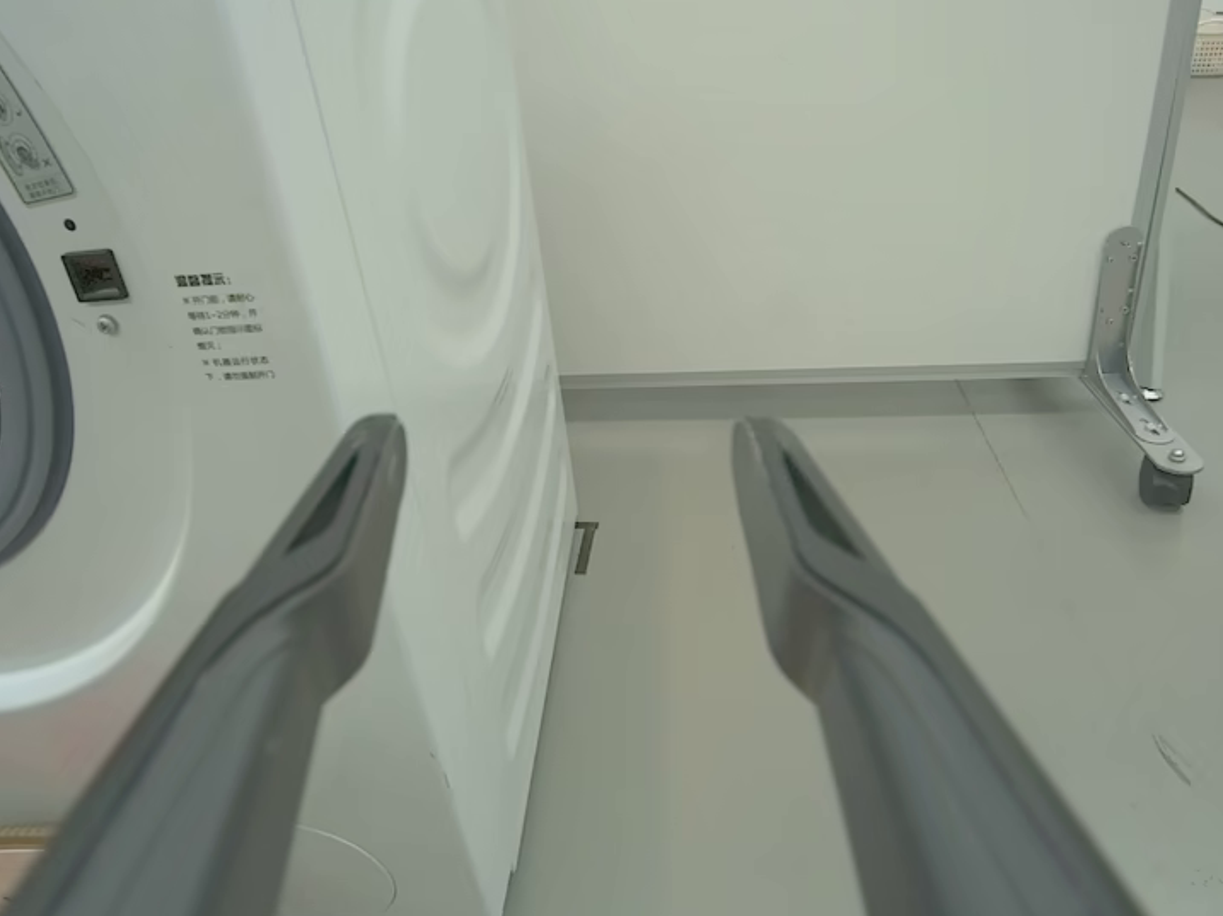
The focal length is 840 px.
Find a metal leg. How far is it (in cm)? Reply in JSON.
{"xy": [1107, 376], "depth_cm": 89.8}
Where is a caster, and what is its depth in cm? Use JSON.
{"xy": [1169, 490], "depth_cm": 77.8}
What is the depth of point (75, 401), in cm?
36.4
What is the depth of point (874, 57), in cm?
78.4
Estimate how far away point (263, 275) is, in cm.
30.0
